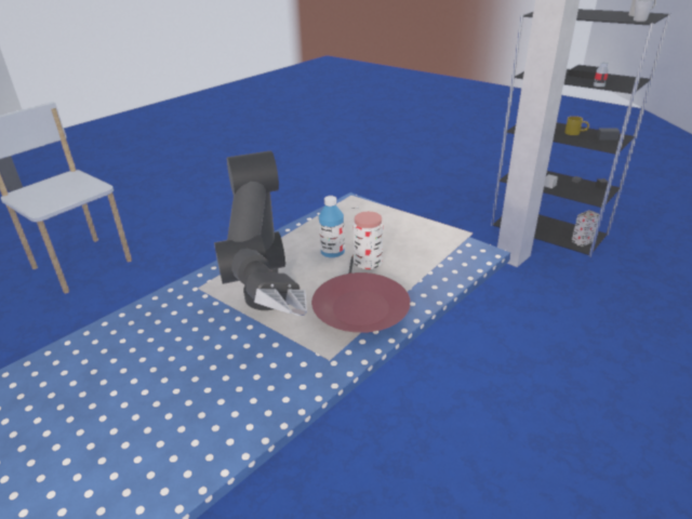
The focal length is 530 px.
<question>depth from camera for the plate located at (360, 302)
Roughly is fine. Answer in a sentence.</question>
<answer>From the viewpoint of this photo, the plate located at (360, 302) is 1.3 meters away.</answer>
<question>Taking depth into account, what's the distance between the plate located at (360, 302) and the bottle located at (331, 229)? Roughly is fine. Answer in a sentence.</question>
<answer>Measured in 3D, the distance from the plate located at (360, 302) to the bottle located at (331, 229) is 0.2 meters.</answer>
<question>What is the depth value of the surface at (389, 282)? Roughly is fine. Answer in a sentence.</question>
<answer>The surface at (389, 282) has a depth from the camera of 1.3 meters.</answer>
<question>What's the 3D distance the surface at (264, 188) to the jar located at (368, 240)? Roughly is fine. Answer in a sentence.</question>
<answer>From the surface at (264, 188) to the jar located at (368, 240) it is 0.4 meters.</answer>
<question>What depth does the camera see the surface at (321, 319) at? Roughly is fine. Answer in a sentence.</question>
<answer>The surface at (321, 319) has a depth from the camera of 1.2 meters.</answer>
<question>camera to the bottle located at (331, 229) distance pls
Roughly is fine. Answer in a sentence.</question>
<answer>From the lens, the bottle located at (331, 229) is about 1.4 meters away.</answer>
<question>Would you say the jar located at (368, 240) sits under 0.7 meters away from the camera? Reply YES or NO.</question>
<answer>NO</answer>
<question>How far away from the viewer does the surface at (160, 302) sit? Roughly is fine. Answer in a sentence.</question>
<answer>By my estimate, the surface at (160, 302) is 1.3 meters from the camera.</answer>
